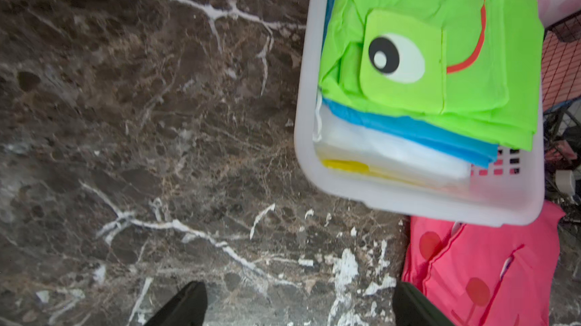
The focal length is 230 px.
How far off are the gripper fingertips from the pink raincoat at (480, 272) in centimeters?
32.4 centimeters.
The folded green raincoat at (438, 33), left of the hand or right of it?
Right.
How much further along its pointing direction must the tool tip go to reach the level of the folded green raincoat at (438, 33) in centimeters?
15.6 centimeters.
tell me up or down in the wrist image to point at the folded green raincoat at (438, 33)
Up.
